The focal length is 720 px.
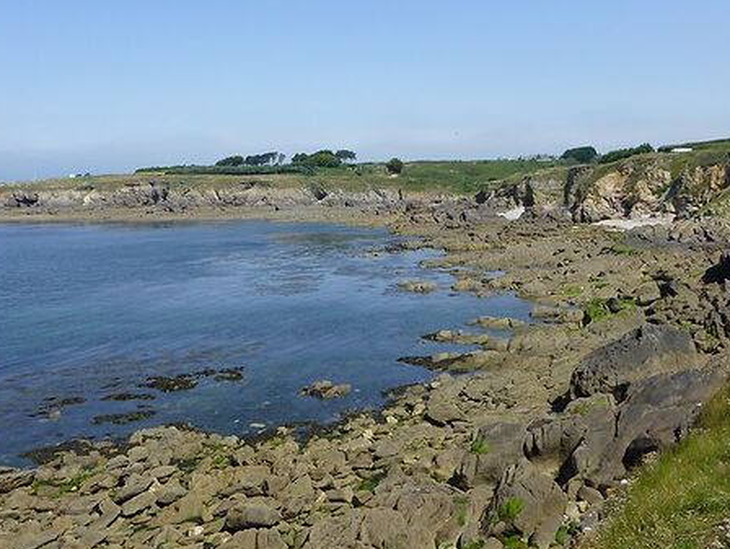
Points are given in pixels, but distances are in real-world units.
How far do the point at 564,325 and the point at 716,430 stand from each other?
98.8ft

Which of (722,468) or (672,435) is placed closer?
(722,468)

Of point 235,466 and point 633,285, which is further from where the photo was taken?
point 633,285

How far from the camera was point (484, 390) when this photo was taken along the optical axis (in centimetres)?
3125

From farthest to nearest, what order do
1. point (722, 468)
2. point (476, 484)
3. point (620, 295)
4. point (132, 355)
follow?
point (620, 295), point (132, 355), point (476, 484), point (722, 468)

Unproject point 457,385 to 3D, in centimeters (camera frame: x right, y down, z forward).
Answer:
(404, 489, 3196)

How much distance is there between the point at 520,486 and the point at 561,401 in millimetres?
12159

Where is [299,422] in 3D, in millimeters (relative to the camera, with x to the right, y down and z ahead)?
(-2643, 5912, 28669)

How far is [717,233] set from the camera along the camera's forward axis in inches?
2844

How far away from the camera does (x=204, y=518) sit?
19835 mm

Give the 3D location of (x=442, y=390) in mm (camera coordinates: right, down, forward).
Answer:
(3345, 5030, 31455)

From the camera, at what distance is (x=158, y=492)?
21600mm

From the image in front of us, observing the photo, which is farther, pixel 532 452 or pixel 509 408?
pixel 509 408

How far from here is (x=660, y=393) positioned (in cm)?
2052

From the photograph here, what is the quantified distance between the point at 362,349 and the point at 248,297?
1931cm

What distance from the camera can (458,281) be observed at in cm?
6029

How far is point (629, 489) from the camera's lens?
1233 cm

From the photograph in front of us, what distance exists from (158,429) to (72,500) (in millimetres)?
6445

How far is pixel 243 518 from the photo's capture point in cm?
1848

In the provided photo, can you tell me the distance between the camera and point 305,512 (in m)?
19.5

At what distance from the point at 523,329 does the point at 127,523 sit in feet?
91.7

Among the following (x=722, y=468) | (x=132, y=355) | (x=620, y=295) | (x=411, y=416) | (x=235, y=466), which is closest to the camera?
(x=722, y=468)

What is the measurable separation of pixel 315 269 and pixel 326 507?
52926 millimetres
